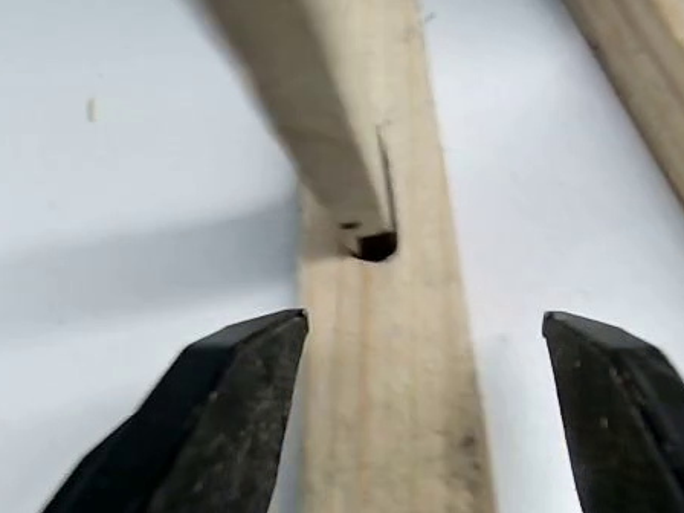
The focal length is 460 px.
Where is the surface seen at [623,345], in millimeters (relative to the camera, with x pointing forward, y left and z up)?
(65, -43, -14)

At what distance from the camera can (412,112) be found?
0.418ft

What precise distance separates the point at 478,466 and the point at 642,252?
0.080m

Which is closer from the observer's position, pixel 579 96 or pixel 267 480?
pixel 267 480

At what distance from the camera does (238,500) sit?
0.229ft

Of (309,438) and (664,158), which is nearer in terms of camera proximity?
(309,438)

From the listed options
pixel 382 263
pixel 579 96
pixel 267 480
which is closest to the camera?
pixel 267 480

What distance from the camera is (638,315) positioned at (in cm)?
11.3

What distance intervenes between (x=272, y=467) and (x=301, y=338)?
0.023 metres

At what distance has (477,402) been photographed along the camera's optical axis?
0.298 feet

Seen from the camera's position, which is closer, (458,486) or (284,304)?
(458,486)

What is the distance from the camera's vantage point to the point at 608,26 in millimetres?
143

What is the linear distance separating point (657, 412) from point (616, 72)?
131 mm

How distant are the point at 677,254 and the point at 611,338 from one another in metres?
0.073

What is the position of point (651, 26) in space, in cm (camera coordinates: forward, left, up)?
(12.4, -8.8, 6.6)

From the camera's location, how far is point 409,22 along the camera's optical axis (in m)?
0.144

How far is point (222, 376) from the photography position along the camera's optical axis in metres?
0.067

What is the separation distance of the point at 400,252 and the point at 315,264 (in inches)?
0.79

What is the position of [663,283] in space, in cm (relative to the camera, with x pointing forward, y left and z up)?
(11.5, -8.8, -0.7)

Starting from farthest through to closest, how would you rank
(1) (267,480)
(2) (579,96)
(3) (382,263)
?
1. (2) (579,96)
2. (3) (382,263)
3. (1) (267,480)

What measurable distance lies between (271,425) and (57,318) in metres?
0.083

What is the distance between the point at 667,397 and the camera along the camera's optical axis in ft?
0.181

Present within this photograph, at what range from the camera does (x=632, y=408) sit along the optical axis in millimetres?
56
